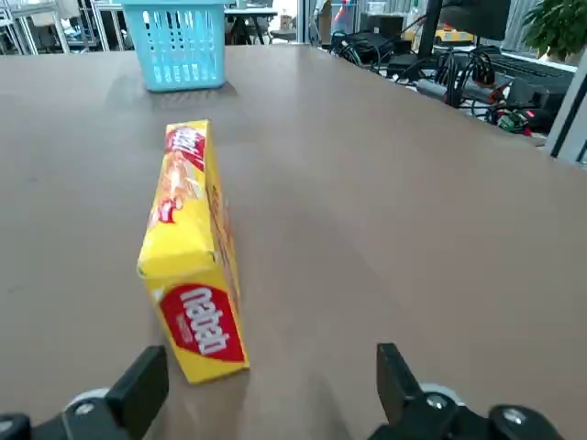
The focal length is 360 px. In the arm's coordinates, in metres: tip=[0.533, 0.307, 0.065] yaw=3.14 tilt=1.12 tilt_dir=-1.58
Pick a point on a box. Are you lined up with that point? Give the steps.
Box: pixel (191, 247)
Spot straight below the gripper: (277, 421)
Error right in the image ~ -0.039 m
Error up in the image ~ 0.027 m
Image right, in the arm's axes = (cos(yaw), sin(yaw)) = (cos(3.14), sin(3.14)) = (-1.000, 0.002)
Image up, in the arm's axes = (-sin(yaw), cos(yaw)) = (-0.002, -1.000)
Move = error right * image right + error up * image up = -0.039 * (-1.000, 0.002) + 0.027 * (-0.002, -1.000) = (0.039, -0.027) m
Target = tip + move = (0.533, 0.307) + (0.039, -0.027) = (0.572, 0.280) m
Length of the move = sqrt(0.039**2 + (-0.027)**2) = 0.047 m
Lined up (within 0.02 m)? 0.047 >= 0.02, so no
